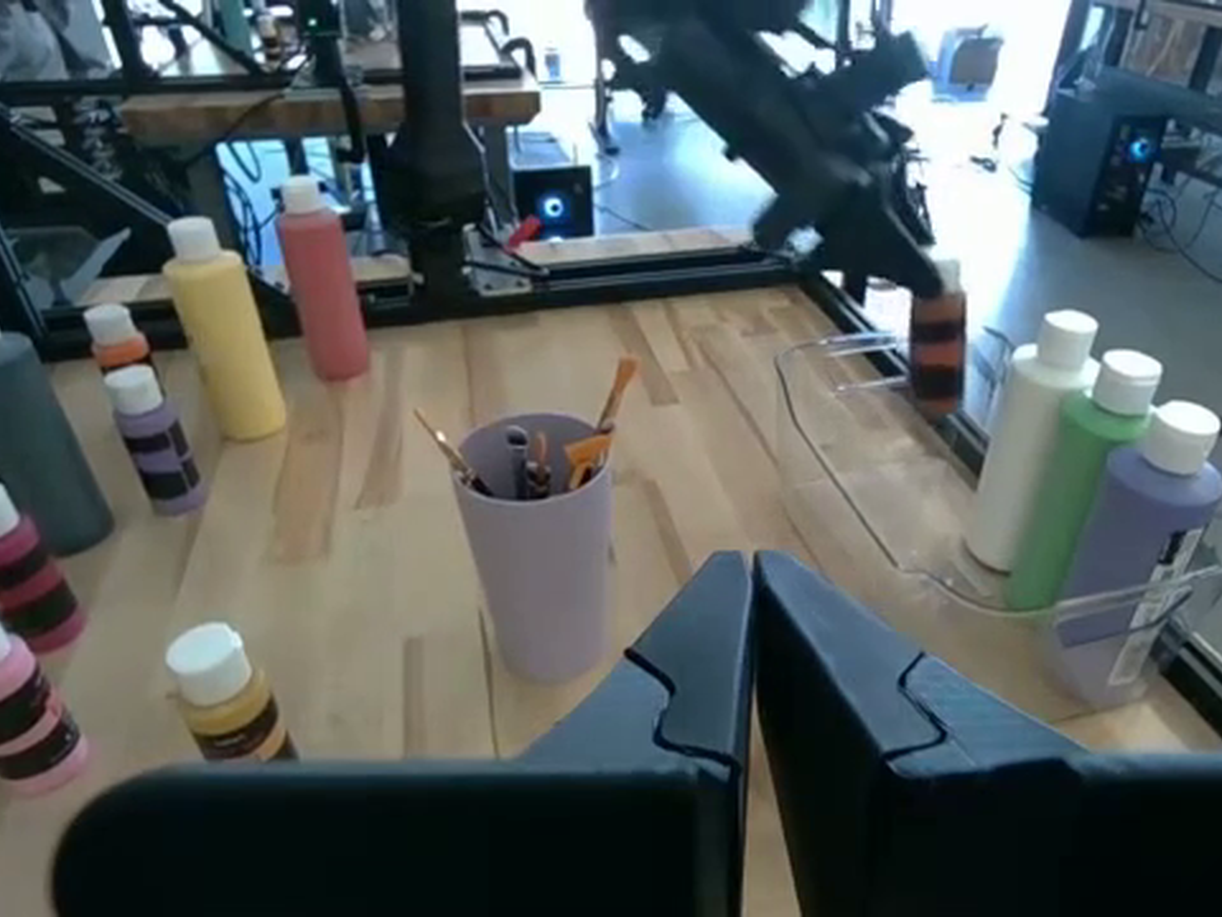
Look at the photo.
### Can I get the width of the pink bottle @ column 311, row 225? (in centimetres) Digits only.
4.7

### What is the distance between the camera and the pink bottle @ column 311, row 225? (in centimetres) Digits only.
63.6

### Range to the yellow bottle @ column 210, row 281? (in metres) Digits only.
0.557

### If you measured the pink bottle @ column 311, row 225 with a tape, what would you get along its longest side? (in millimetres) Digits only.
165

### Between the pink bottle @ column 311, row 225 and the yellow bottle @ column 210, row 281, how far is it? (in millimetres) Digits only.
104

